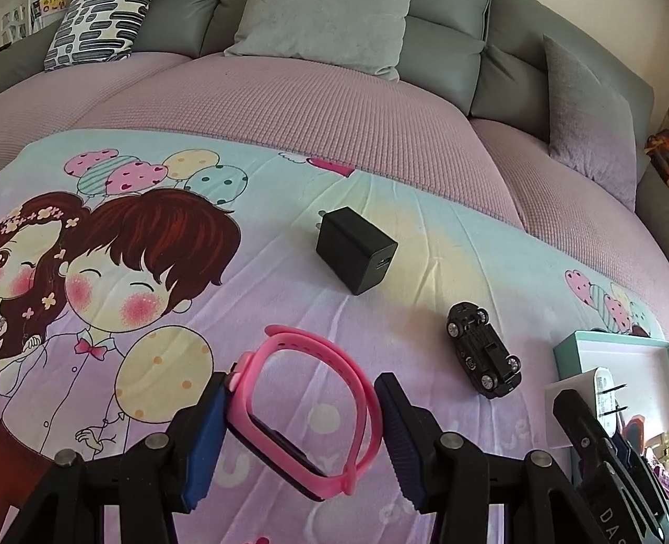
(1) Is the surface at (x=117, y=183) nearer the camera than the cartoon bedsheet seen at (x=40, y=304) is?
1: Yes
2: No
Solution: 2
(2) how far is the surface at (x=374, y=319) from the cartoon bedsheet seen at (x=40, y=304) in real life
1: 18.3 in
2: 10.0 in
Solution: 2
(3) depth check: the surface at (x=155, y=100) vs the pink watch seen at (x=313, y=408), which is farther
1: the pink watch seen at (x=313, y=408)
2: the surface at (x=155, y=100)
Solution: 2
